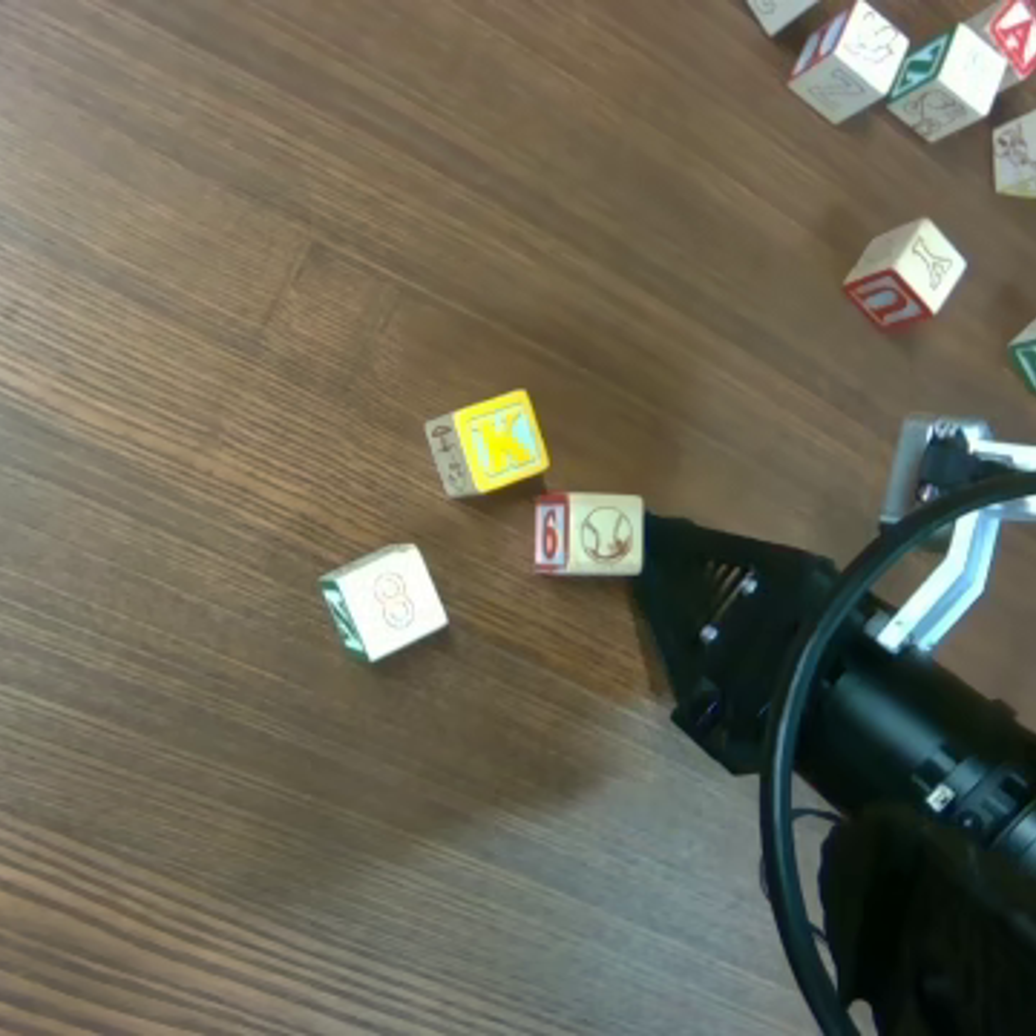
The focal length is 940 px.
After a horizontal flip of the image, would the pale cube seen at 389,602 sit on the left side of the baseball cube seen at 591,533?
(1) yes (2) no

2

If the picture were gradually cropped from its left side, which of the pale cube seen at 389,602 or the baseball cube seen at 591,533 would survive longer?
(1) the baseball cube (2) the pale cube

1

